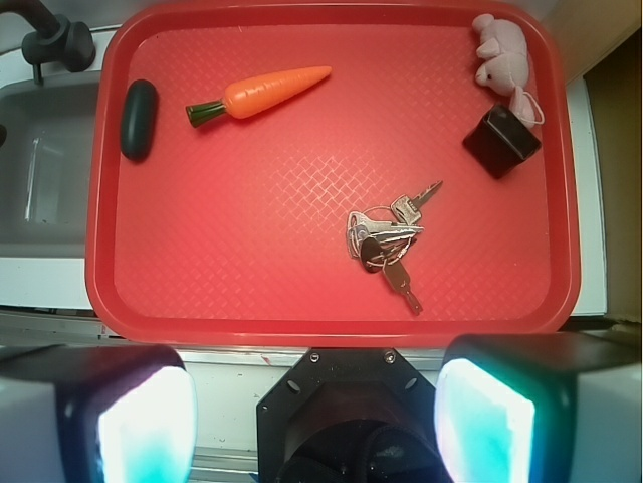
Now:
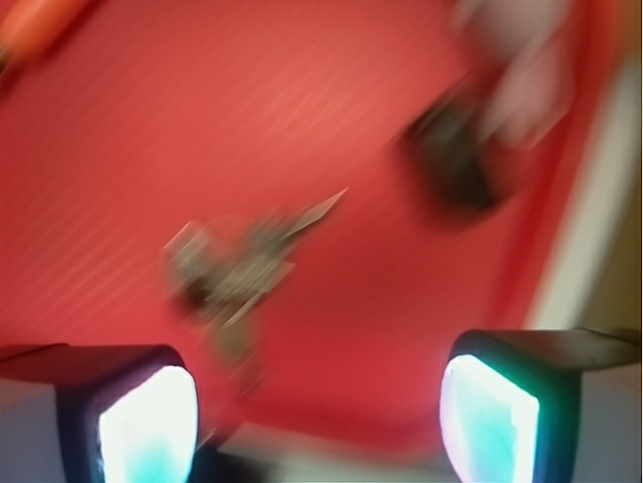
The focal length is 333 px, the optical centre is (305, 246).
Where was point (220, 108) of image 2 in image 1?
[372, 143]
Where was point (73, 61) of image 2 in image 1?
[281, 126]
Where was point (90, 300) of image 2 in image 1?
[296, 273]
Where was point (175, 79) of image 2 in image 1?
[344, 131]
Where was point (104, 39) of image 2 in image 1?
[300, 113]
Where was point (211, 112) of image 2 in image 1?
[367, 146]
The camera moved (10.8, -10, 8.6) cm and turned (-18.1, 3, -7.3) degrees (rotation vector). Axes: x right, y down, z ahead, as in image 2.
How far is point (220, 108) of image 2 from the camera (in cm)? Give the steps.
Match in image 1: (372, 143)
Lens distortion: small
With the camera's turn undone = (372, 143) rotated by (18.1, -3, 7.3) degrees = (385, 23)
Parallax in x = 385 − 220 = 165 px
Pixels from centre = 385 − 305 = 80 px
Depth = (focal length × move right − pixels from centre × move ahead) ÷ parallax = (333 × 10.8 − 80 × 8.6) ÷ 165 = (3596.4 − 688) ÷ 165 = 2908.4 ÷ 165 = 17.6 cm
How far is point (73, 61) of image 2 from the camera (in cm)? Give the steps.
Match in image 1: (281, 126)
Lens distortion: too large to triangulate
Depth ≈ 16.5 cm
